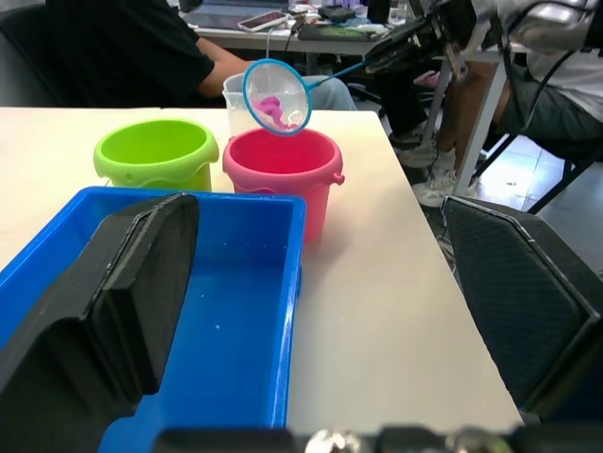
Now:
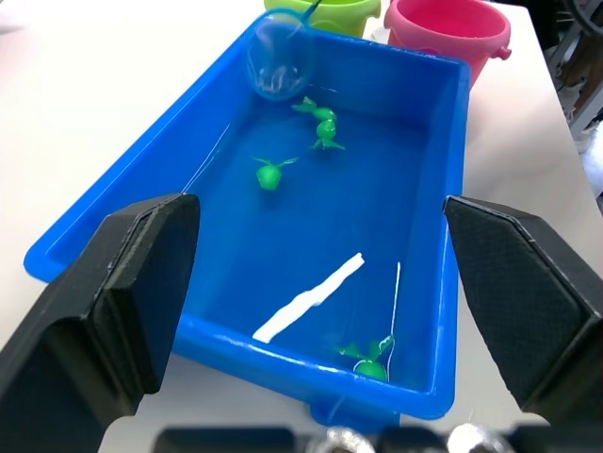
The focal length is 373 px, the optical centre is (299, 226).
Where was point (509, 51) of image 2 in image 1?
[342, 177]
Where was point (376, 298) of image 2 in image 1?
out of view
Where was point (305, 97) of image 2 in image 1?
hidden
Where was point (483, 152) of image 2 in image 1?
[347, 269]
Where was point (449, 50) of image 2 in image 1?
[284, 187]
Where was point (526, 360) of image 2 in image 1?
on the gripper
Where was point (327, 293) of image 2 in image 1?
out of view
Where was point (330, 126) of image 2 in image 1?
hidden
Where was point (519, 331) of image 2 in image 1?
on the gripper
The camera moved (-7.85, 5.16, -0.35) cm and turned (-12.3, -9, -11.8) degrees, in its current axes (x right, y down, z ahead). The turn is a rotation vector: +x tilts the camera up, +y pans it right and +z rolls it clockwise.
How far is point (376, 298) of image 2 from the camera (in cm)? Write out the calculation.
Match in image 1: out of view, so can't triangulate
Depth: about 22.7 cm
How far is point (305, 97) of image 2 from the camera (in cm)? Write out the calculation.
Match in image 1: hidden, so can't triangulate
Depth: about 34.4 cm
